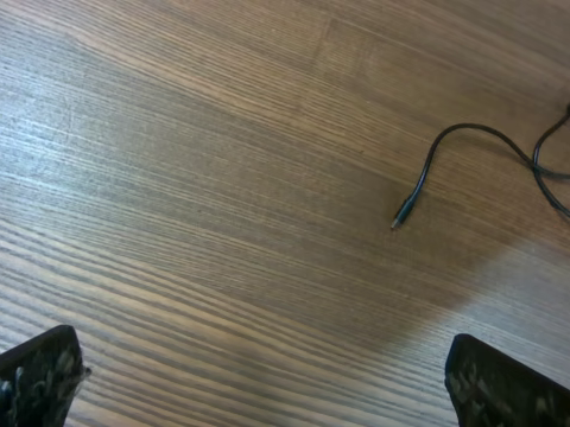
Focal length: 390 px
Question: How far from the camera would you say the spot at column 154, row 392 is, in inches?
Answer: 9.4in

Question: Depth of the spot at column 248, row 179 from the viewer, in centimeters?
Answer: 26.8cm

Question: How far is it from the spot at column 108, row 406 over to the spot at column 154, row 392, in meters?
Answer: 0.029m

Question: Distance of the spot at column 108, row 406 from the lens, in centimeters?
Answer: 23.3cm

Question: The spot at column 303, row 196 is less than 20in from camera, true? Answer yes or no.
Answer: yes

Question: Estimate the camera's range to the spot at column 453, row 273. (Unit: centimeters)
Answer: 29.7cm

